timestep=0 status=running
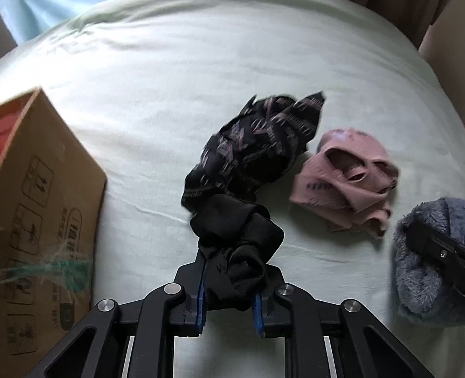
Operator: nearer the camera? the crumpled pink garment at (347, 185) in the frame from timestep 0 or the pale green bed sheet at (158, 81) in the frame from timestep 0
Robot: crumpled pink garment
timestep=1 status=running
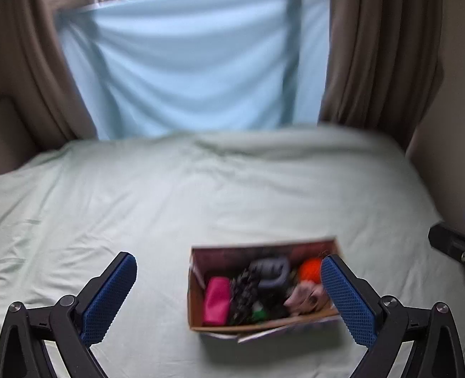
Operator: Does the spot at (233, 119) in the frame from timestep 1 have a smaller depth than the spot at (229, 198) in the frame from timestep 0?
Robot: no
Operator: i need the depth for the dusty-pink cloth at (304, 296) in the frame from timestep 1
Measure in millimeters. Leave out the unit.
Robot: 368
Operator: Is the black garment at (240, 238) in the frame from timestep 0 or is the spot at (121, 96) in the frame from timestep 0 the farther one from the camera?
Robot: spot at (121, 96) in the frame from timestep 0
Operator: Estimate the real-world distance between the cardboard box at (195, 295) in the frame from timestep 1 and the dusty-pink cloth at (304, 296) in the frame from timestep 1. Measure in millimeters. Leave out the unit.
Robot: 209
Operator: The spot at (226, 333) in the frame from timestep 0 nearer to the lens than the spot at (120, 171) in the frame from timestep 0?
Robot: yes
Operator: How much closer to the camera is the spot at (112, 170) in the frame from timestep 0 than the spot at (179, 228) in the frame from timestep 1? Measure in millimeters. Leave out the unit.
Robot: 416
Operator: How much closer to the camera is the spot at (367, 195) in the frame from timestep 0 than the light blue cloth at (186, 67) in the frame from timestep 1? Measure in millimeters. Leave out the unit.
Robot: 718
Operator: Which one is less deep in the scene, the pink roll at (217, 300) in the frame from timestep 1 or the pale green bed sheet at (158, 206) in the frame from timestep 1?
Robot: pink roll
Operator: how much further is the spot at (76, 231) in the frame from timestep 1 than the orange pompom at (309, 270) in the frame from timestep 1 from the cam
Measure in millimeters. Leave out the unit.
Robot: 133
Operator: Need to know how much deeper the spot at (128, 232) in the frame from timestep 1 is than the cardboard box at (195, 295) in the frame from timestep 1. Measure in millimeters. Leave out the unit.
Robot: 165
